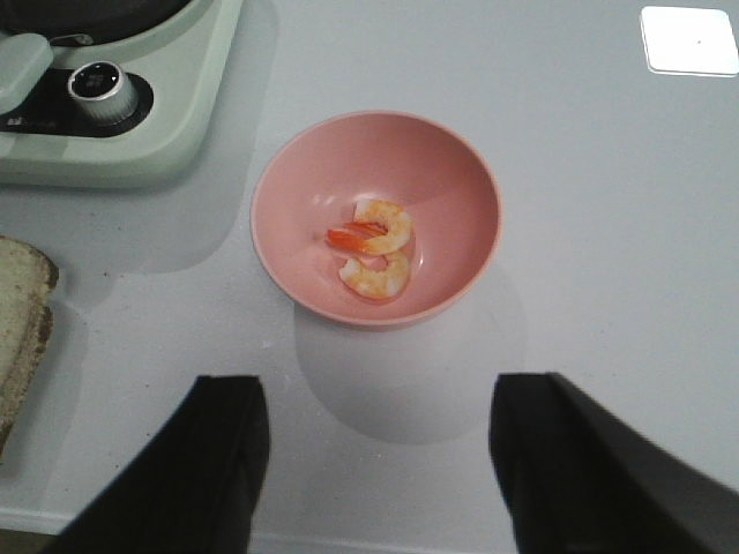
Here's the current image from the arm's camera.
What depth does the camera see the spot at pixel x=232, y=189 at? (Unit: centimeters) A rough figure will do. 38 centimeters
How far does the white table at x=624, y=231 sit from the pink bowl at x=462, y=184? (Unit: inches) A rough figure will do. 4 inches
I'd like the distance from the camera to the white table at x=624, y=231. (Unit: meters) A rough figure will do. 0.36 meters
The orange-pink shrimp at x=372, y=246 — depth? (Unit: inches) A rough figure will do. 13 inches
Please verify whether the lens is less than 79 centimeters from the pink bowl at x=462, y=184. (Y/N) Y
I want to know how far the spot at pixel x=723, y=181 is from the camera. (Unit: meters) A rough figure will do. 0.37 meters
